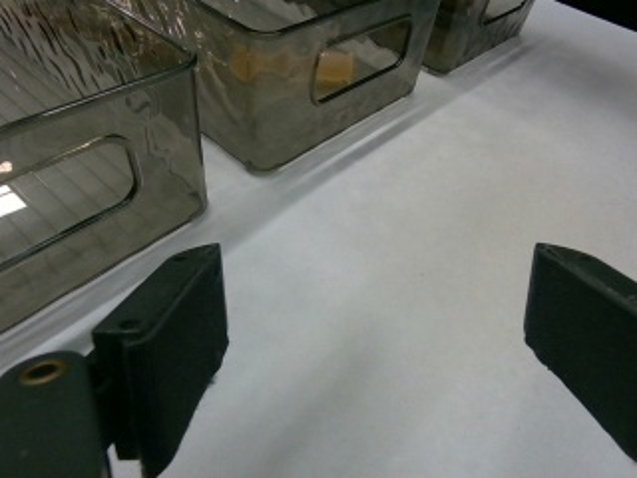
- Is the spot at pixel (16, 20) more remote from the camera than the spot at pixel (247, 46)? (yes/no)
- yes
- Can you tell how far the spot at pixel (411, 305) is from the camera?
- 18.7 cm
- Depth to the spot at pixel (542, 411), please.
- 16.0 cm
